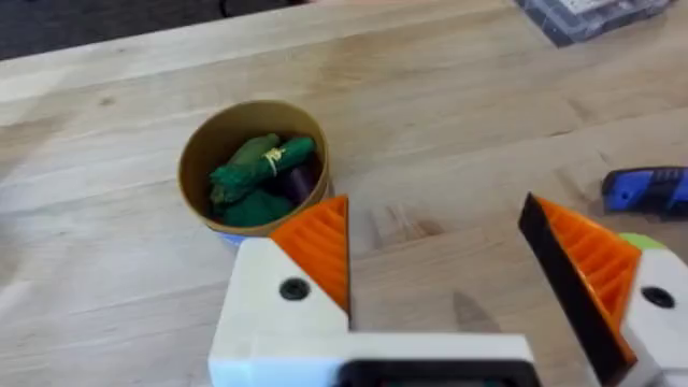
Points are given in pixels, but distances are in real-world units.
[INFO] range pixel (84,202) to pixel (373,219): 12.7 in.
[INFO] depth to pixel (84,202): 17.1 in.
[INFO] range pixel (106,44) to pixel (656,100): 28.2 in.
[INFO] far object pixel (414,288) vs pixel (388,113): Pixel (388,113).
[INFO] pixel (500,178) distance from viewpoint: 18.5 in.
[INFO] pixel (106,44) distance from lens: 19.5 in.
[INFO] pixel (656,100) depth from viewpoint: 20.4 in.
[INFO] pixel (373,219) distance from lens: 17.6 in.
